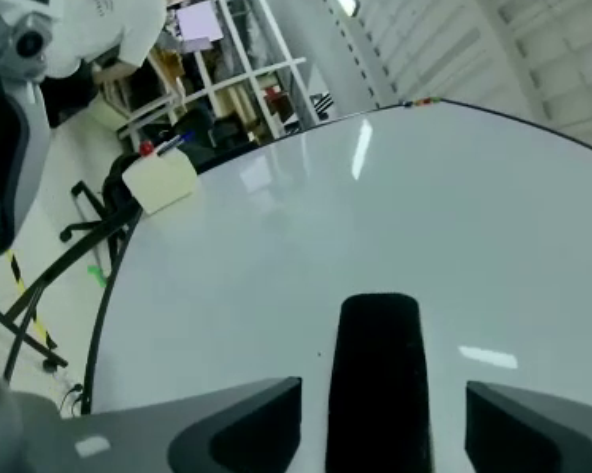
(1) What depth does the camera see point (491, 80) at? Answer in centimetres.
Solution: 131
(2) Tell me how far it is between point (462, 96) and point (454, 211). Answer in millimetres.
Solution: 2302
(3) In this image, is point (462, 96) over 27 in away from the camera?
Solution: Yes.
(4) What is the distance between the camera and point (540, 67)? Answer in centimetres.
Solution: 89
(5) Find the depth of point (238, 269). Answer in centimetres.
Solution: 27
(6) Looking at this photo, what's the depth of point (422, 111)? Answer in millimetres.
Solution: 557
